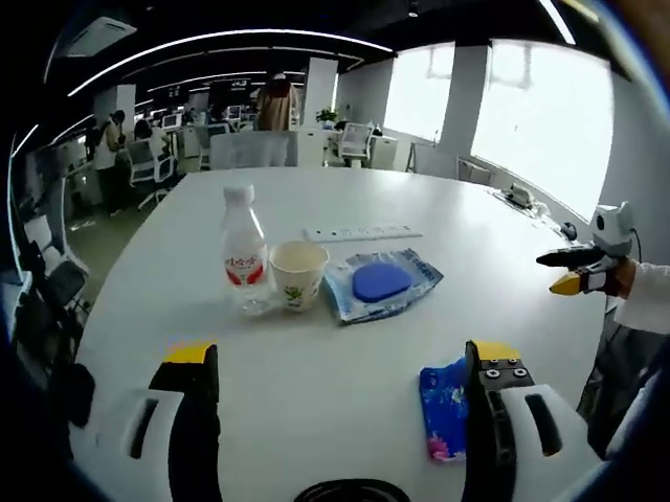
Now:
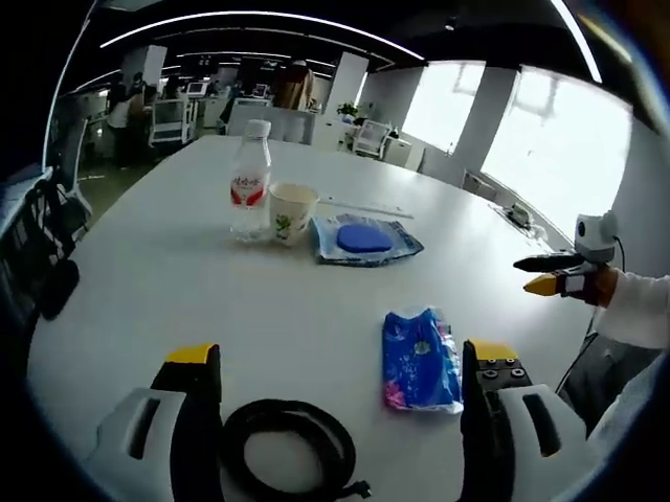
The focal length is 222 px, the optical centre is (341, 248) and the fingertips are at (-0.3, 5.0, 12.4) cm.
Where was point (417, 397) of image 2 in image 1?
[460, 445]
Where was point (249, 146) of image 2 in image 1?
[234, 214]
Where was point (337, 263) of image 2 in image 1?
[359, 321]
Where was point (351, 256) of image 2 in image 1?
[372, 309]
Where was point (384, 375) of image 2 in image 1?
[427, 431]
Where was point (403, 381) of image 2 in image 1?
[446, 432]
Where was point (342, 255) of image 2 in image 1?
[364, 311]
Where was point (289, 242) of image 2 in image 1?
[303, 307]
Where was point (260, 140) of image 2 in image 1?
[245, 206]
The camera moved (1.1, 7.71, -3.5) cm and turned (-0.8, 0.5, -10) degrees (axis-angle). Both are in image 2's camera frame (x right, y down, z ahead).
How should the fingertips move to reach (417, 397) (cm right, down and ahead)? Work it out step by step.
In image 1: (460, 445)
Lens distortion: too large to triangulate
Depth by eye: about 18.0 cm
Right of the camera: about 7.8 cm
Down from the camera: about 15.3 cm
Offset = (right, down, depth) - fingertips = (7.8, 15.3, 18.0) - (-0.3, 5.0, 12.4) = (8.1, 10.3, 5.6) cm
Is that point where the fingertips would close? no
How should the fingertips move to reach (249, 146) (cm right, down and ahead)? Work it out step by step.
In image 1: (234, 214)
Lens distortion: too large to triangulate
Depth by eye: about 24.2 cm
Right of the camera: about -11.6 cm
Down from the camera: about -12.9 cm
Offset = (right, down, depth) - fingertips = (-11.6, -12.9, 24.2) - (-0.3, 5.0, 12.4) = (-11.3, -17.9, 11.8) cm
Is that point where the fingertips would close? no
